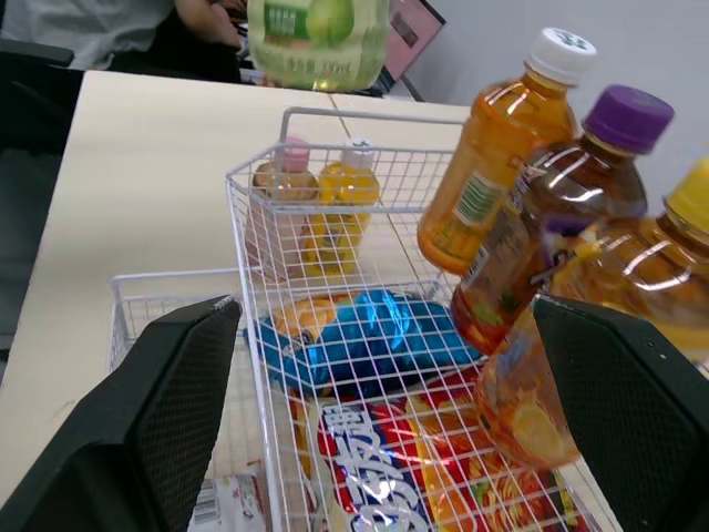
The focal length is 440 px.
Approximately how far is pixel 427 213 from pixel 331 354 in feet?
0.39

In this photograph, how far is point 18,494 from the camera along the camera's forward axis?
52mm

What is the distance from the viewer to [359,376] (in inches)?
11.80

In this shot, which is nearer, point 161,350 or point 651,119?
point 161,350

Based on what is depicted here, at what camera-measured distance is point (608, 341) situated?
7.5 centimetres

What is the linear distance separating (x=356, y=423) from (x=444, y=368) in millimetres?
82

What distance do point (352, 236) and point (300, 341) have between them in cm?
15.9

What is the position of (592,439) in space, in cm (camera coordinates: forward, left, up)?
(8.0, -4.4, -3.2)

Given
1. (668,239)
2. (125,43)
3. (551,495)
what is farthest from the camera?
(125,43)

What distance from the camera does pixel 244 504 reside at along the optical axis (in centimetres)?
26.6

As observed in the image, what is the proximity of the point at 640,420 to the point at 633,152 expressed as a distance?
15.6 centimetres

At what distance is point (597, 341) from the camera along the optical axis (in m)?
0.08

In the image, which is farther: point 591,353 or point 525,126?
point 525,126

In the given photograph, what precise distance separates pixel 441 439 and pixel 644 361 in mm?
226

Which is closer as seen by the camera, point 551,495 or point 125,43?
point 551,495

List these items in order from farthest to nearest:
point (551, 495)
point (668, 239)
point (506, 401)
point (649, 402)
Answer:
1. point (551, 495)
2. point (506, 401)
3. point (668, 239)
4. point (649, 402)

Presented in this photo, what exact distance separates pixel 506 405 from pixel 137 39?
118.0 cm

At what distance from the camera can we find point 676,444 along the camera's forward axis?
6.0 cm

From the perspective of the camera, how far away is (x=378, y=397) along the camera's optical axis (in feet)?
0.96

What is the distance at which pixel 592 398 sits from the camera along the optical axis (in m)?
0.08

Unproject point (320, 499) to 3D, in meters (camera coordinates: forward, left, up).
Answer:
(0.255, 0.021, -0.136)

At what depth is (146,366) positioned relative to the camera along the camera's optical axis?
2.60 inches

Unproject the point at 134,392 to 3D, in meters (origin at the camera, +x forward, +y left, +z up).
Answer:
(0.062, 0.032, -0.018)
